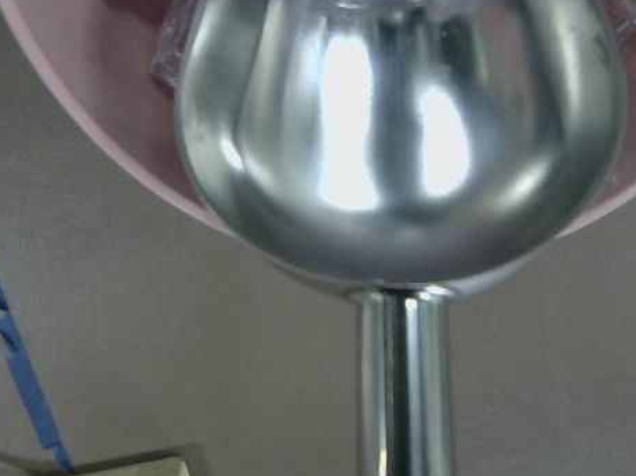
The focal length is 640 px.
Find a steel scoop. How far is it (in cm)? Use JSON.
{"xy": [399, 122], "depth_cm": 12.9}
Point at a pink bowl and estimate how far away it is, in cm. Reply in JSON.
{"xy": [83, 15], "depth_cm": 17.0}
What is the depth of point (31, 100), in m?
0.248
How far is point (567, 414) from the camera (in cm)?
30.7
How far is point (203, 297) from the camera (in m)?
0.278
